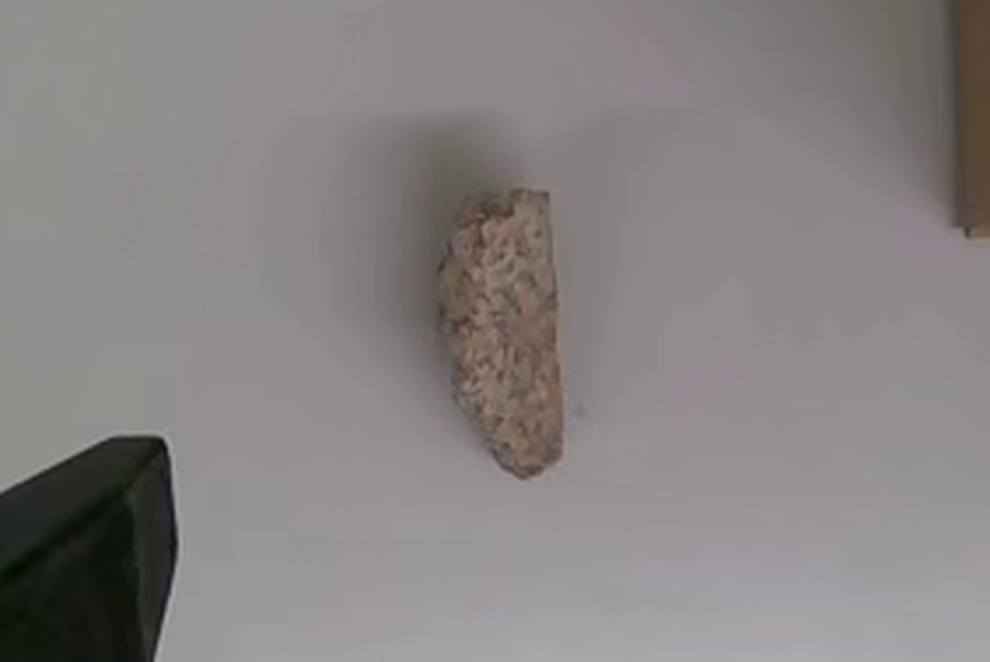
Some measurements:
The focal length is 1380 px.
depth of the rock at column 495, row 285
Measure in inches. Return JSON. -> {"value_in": 11.4}
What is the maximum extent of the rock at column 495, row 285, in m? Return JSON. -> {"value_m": 0.061}
